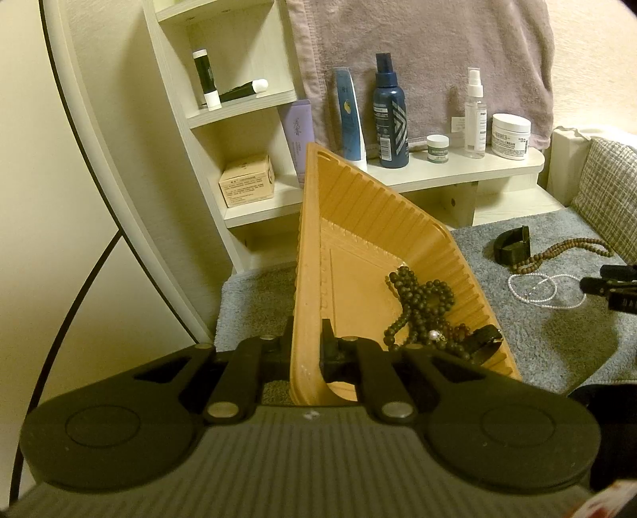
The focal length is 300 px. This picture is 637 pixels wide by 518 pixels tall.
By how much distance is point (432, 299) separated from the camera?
29.2 cm

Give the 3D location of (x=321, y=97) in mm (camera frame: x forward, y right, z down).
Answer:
(337, 14, -197)

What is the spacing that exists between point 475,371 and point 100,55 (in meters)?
0.495

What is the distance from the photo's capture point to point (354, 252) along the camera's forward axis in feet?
1.010

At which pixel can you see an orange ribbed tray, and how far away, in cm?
(314,247), 15.4 cm

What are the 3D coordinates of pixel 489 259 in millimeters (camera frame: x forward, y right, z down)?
(338, 233, 6)

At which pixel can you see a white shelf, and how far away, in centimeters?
(457, 167), 34.8 centimeters

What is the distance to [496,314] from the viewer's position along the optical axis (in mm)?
275

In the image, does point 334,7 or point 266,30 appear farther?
point 266,30

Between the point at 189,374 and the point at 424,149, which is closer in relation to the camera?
the point at 189,374

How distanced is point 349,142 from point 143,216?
0.335m

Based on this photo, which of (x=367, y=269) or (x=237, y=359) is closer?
(x=237, y=359)

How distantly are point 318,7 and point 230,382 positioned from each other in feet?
1.252

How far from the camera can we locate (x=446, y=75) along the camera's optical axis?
0.324m

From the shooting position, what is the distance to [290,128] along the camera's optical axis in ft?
1.058

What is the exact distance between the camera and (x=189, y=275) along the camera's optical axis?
51.9cm

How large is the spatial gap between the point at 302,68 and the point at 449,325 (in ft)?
1.105

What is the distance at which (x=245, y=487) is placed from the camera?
1.50 inches

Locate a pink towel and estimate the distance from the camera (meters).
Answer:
(418,59), 0.310 meters

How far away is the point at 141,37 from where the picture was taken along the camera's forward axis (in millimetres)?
265

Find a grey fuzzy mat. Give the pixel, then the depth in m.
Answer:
(557, 339), 0.227 m
